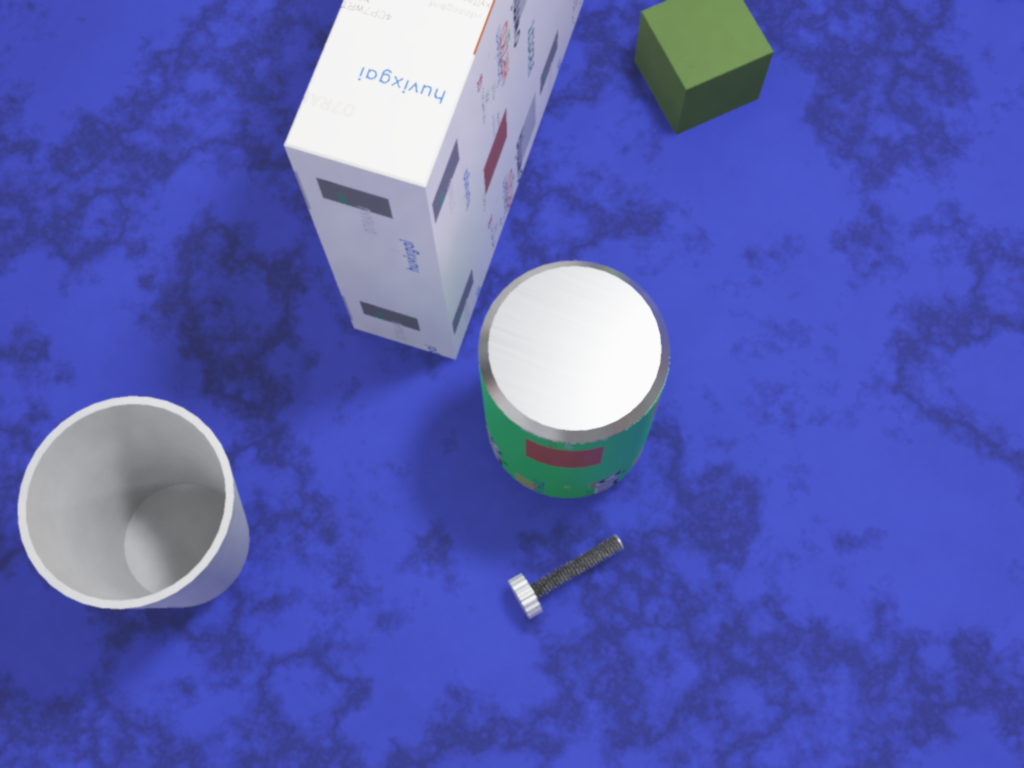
Seen from the camera, the cup @ (133, 508) lies at a depth of 0.611 m.
Straight-line distance, the bolt @ (560, 575) to the cup @ (133, 508): 0.194 m.
The cube @ (701, 58) and the can @ (571, 376) are 0.195 m apart.
The distance from the spot at (430, 95) to the spot at (534, 109) is 0.183 m.
The spot at (26, 538) has a depth from the camera of 0.521 m.
When the cube @ (701, 58) and the can @ (571, 376) are compared by distance to the camera, the closer is the can.
Given the spot at (442, 310) and the spot at (430, 95), the farther one from the lens is the spot at (442, 310).
